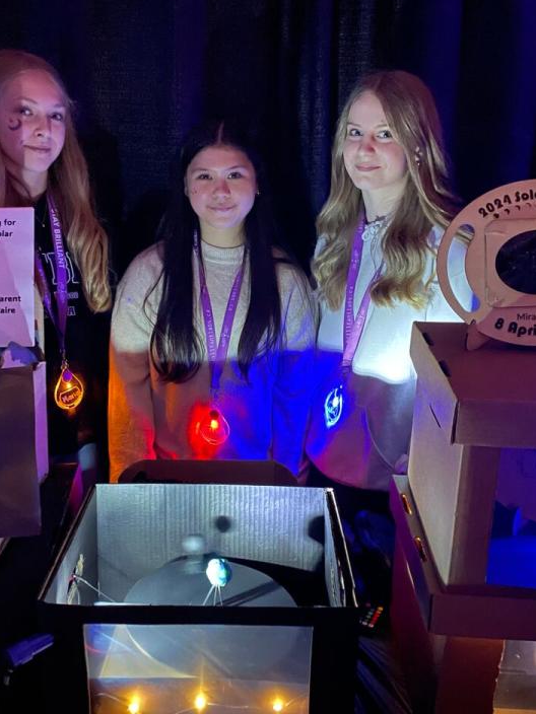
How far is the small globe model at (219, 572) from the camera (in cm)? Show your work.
Edge pixels: (217, 557), (217, 587)
Actual size ≈ 4.7 cm
Size in the image = 587 - 557 = 30 px
Focal length ≈ 680 px
Distance = focal length * actual size / size in the image = 680 * 4.7 / 30 = 106.5 cm
